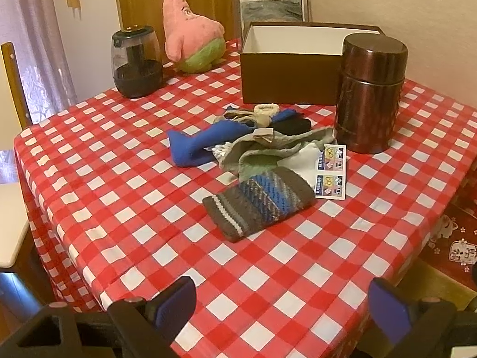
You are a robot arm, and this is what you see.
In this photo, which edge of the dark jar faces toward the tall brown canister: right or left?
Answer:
right
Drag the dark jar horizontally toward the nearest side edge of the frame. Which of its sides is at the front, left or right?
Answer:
left
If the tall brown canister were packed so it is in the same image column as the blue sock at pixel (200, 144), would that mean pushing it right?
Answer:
no
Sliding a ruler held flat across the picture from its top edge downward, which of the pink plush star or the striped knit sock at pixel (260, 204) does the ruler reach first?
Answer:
the pink plush star
